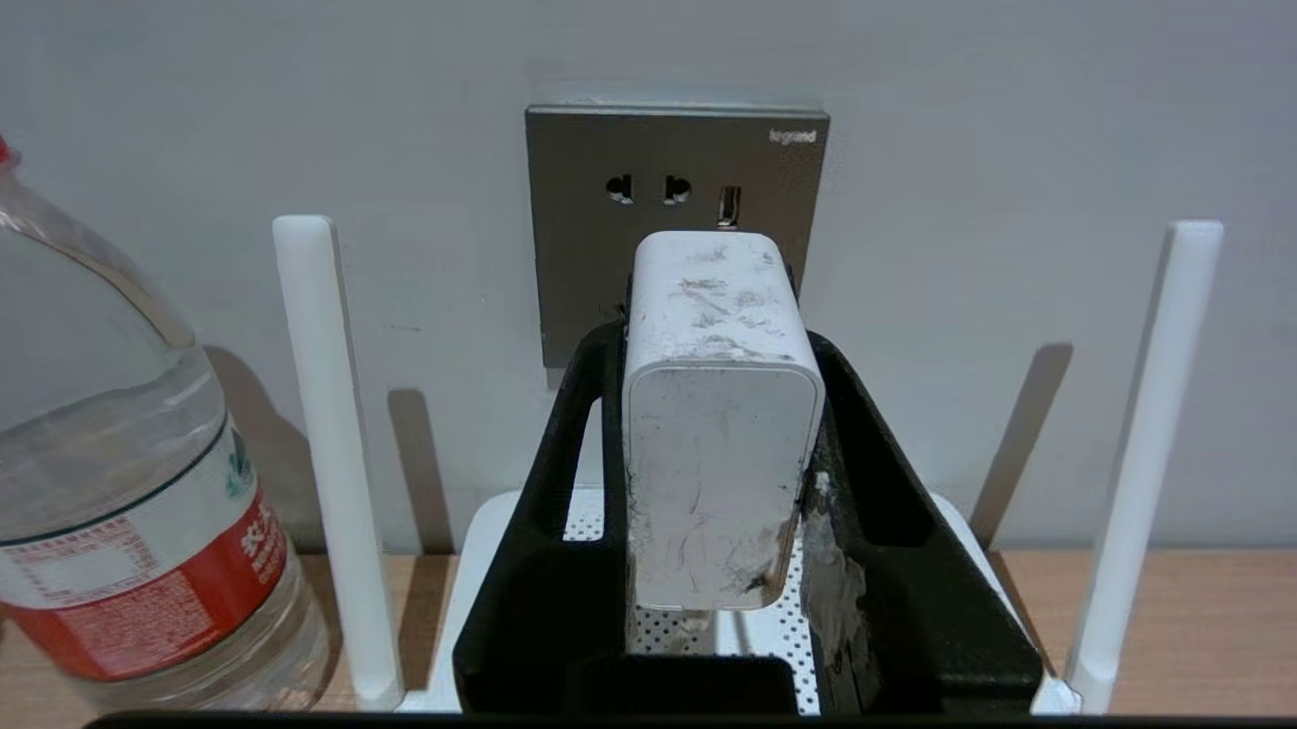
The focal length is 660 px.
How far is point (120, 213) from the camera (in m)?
0.201
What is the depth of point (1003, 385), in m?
0.248
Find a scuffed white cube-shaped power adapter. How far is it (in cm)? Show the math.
Position in the image: (722, 424)
Edges: (622, 421), (821, 421)
Span in pixels = 821 - 622 = 199 px
Real span ≈ 3.0 cm
Distance = focal length * real span / span in pixels = 660 * 3.0 / 199 = 9.9 cm
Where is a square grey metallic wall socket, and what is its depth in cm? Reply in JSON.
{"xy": [673, 172], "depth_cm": 18.9}
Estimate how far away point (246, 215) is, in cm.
20.3
